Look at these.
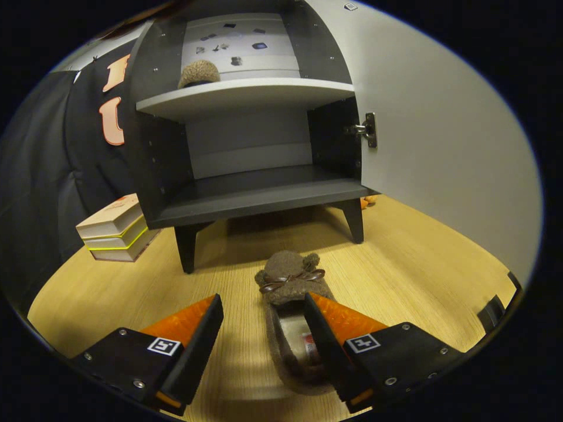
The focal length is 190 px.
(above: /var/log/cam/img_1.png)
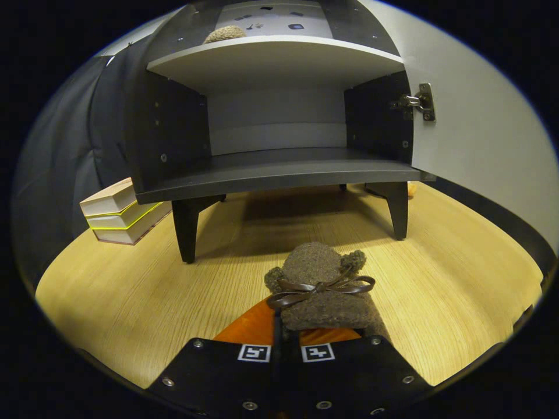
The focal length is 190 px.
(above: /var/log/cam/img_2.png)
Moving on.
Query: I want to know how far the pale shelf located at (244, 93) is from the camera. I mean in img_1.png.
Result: 0.231 m.
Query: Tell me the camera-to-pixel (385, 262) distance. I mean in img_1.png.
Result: 0.286 m.
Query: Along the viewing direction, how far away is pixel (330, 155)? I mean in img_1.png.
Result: 0.422 m.
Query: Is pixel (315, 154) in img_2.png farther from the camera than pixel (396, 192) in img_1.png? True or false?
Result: True.
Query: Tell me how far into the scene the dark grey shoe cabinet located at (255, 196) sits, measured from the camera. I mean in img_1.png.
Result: 0.292 m.
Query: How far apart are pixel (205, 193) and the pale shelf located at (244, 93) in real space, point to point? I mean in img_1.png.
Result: 0.214 m.
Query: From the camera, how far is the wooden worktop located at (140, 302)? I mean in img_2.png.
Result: 0.155 m.
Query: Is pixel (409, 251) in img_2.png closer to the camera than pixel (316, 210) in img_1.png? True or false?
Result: True.
